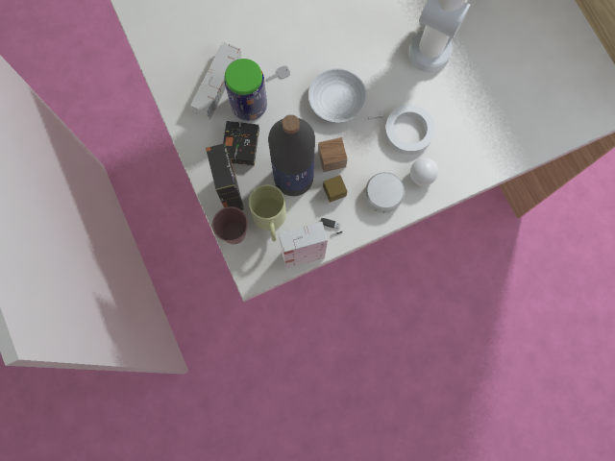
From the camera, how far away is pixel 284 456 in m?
2.17

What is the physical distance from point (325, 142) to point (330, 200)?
0.409 feet

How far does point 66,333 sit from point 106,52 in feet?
5.43

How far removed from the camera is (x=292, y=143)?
1.16 m

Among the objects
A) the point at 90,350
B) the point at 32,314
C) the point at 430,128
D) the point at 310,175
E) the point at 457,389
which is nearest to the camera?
the point at 32,314

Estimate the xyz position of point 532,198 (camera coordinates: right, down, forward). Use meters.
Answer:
(0.762, -0.109, 2.173)

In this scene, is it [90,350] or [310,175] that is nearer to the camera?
[90,350]

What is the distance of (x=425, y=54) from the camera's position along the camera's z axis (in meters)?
1.45

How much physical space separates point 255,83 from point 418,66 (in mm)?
400

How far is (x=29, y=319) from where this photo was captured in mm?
1004

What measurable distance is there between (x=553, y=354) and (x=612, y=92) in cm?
109.2

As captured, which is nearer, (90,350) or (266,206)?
(90,350)

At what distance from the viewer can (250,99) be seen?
52.81 inches

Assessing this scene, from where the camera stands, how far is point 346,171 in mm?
1428

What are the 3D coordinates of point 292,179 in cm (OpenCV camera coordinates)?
(-3.0, -10.3, 129.2)

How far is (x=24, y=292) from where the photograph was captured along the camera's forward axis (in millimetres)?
1035

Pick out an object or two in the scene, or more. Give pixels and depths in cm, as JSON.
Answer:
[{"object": "block", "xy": [334, 188], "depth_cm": 137.7}, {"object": "bottle", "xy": [292, 155], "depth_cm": 117.6}]

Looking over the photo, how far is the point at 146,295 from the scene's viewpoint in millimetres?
2081
